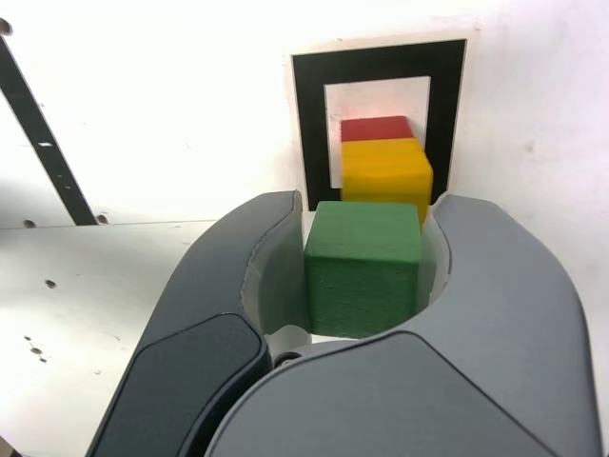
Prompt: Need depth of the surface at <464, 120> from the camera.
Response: 22.8cm.

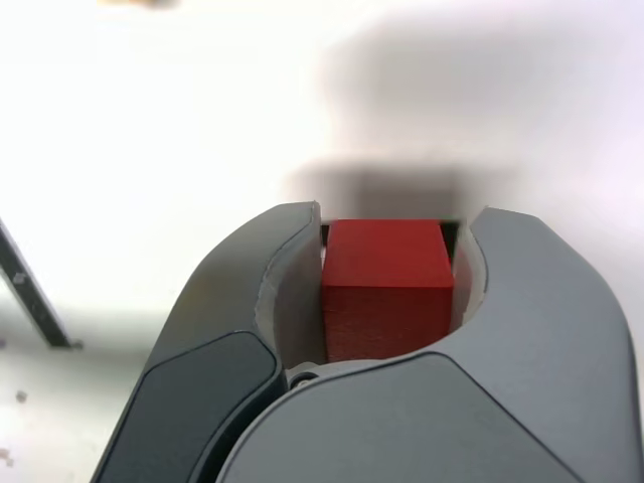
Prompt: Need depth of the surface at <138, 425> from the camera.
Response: 6.2cm.

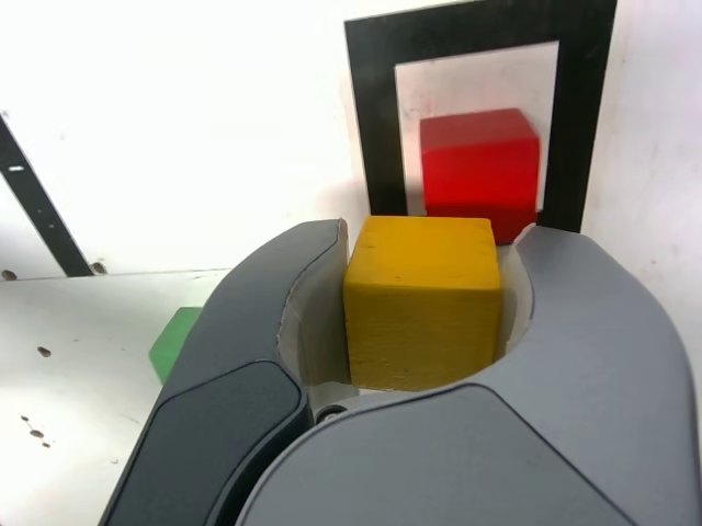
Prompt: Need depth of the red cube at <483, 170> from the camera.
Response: 14.7cm.

